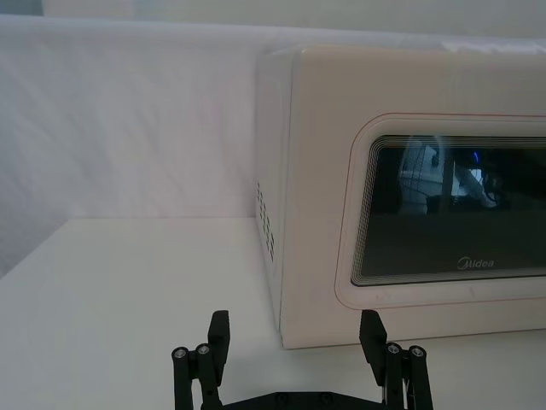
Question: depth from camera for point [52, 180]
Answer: 52.3 centimetres from the camera.

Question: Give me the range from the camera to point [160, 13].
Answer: Estimated at 54.4 centimetres.

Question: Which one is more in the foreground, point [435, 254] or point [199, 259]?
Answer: Point [435, 254], by the look of it.

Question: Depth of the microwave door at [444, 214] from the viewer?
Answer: 26.8 centimetres.

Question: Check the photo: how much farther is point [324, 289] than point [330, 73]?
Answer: About 6.7 centimetres further away.

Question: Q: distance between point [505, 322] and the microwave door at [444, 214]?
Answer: Around 14.1 centimetres, point to point.

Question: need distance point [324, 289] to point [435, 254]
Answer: About 9.9 centimetres apart.

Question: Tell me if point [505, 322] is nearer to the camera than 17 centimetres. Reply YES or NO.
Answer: NO.

